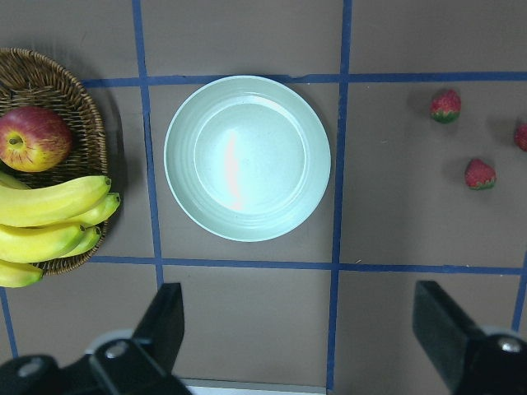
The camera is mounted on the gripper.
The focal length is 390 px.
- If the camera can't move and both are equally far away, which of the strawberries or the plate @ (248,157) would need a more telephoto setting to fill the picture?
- The strawberries
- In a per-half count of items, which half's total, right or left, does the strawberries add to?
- Right
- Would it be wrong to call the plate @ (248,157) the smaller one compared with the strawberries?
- Yes
